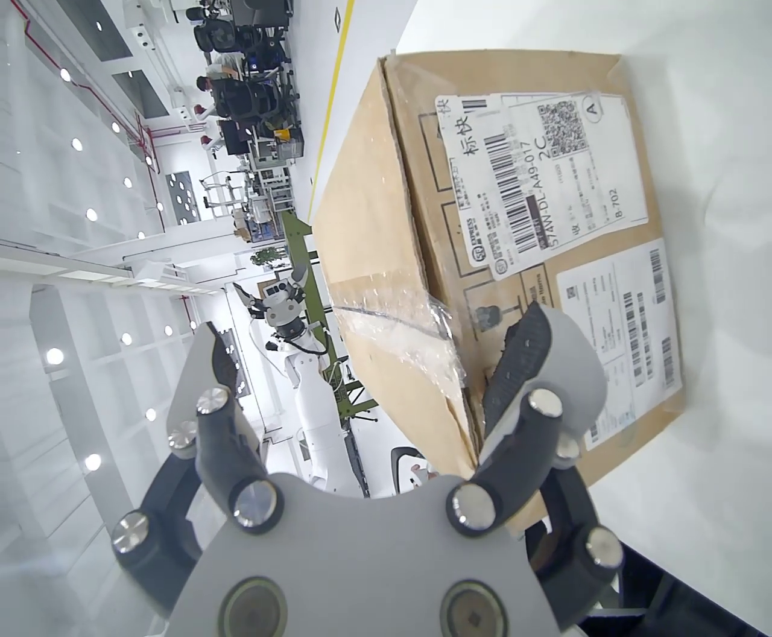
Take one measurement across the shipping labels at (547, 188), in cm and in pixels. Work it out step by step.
Physical span ≈ 7.7 cm
Edge pixels: (528, 93), (561, 253)
Apparent span = √((561 − 528)² + (253 − 93)²) = 163 px
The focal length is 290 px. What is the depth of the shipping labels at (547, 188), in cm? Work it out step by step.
Depth = focal length × physical span / apparent span = 290 × 7.7 / 163 = 13.7 cm
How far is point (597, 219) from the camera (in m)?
0.142
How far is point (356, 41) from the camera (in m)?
1.767
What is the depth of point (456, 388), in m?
0.129
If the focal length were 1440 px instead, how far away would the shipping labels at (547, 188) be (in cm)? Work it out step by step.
Depth = focal length × physical span / apparent span = 1440 × 7.7 / 163 = 68.0 cm
